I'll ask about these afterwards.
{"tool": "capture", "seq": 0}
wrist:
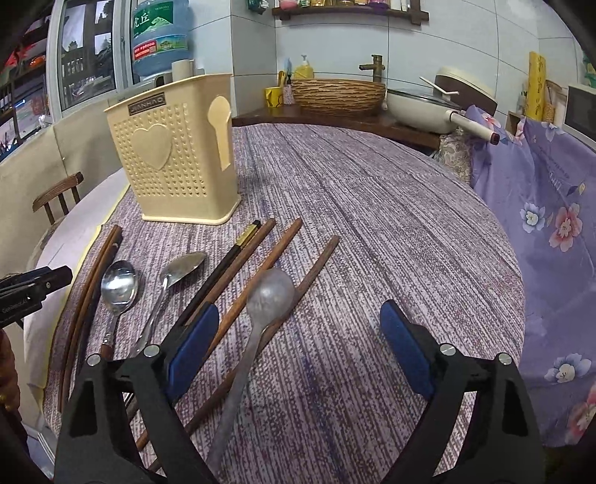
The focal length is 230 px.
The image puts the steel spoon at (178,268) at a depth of 171 millimetres.
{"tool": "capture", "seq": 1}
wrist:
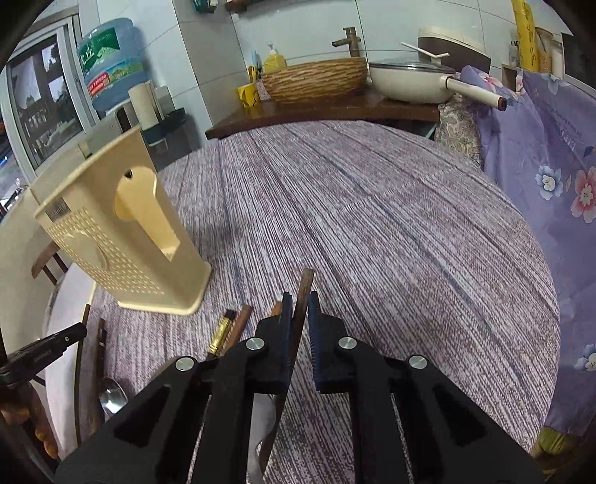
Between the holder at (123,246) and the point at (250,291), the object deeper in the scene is the point at (250,291).
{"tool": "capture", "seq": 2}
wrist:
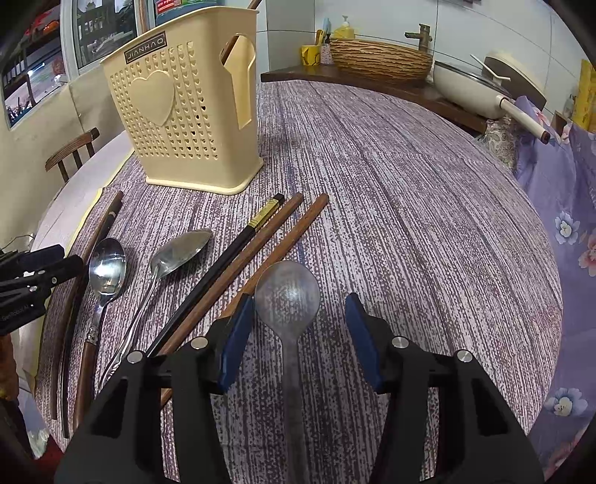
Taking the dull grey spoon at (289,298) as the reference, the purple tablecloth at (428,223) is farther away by 52 millimetres.
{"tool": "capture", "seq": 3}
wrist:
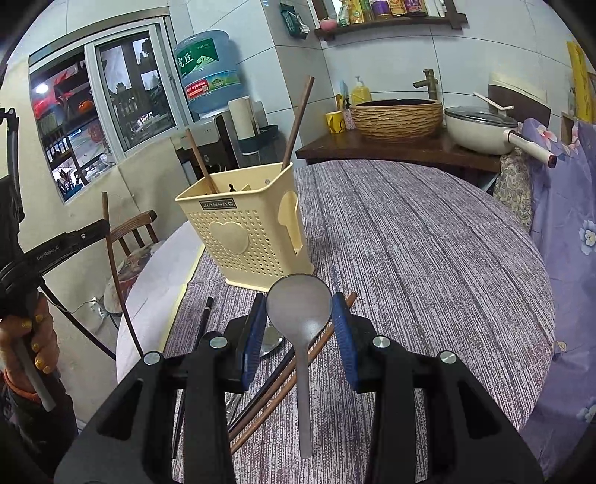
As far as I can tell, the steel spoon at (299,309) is 114 millimetres from the camera.
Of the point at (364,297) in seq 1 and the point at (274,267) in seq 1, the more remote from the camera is the point at (274,267) in seq 1.
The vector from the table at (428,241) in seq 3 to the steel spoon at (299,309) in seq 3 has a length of 276 millimetres.
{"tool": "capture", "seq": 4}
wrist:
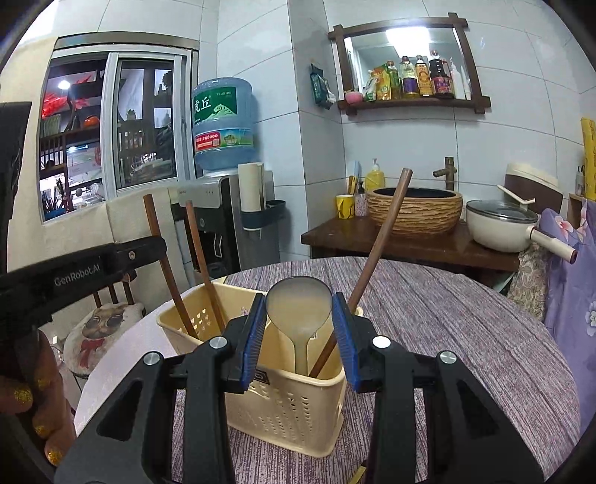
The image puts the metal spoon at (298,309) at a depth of 118 millimetres.
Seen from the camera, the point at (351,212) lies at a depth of 1052 millimetres.
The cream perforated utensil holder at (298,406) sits 111 millimetres from the camera.
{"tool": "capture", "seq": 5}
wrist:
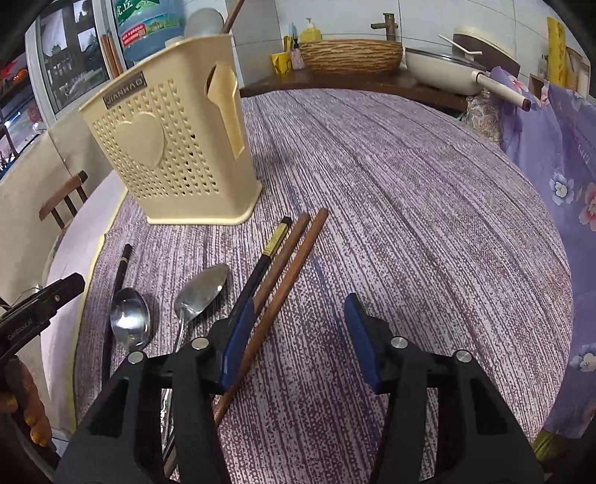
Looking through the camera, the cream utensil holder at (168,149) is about 142 millimetres away.
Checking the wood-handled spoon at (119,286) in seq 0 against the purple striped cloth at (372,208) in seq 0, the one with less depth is the wood-handled spoon.
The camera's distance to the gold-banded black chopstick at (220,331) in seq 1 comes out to 164 millimetres.
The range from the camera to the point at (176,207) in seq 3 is 1015 millimetres.
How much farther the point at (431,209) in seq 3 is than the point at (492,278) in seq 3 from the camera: 149 millimetres.
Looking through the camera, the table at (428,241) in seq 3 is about 307 millimetres away.
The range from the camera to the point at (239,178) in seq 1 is 351 millimetres.
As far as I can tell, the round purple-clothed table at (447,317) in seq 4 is 320 millimetres from the camera.
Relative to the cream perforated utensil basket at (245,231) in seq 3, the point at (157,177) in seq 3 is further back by 659 millimetres.
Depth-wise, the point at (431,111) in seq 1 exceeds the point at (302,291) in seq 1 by 351 millimetres.
